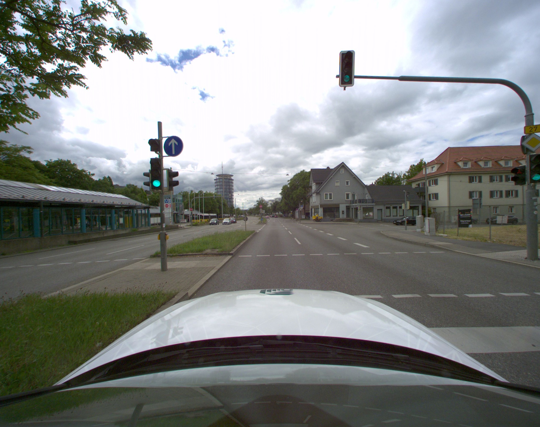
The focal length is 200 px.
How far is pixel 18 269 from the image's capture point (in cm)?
706

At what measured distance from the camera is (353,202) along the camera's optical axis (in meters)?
40.3

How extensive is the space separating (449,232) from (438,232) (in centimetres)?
118

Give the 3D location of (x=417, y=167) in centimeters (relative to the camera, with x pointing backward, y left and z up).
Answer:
(-5079, -3606, 1117)

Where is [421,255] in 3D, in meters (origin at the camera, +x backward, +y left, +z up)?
(-7.57, -5.53, -1.58)

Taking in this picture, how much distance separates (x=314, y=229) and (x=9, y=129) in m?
21.9

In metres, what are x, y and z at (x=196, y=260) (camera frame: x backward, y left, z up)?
(-7.14, 2.74, -1.67)

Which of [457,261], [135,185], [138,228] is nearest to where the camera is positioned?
[457,261]

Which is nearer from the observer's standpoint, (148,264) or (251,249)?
(148,264)

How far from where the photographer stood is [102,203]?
19.1 m

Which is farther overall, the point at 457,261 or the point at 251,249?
the point at 251,249

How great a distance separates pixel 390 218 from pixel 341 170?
42.8ft

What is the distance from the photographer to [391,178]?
48315 mm

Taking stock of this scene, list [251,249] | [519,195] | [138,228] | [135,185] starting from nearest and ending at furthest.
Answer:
[251,249] < [138,228] < [519,195] < [135,185]

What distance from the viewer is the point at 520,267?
225 inches

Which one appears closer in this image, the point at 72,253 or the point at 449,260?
the point at 449,260

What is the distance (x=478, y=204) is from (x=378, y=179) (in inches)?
769

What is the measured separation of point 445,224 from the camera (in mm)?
13456

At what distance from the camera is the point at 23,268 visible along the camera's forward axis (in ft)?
24.4

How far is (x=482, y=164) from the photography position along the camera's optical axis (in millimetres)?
38106

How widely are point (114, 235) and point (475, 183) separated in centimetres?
5599

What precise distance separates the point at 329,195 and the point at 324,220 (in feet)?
17.4

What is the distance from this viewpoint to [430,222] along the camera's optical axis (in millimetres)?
12921
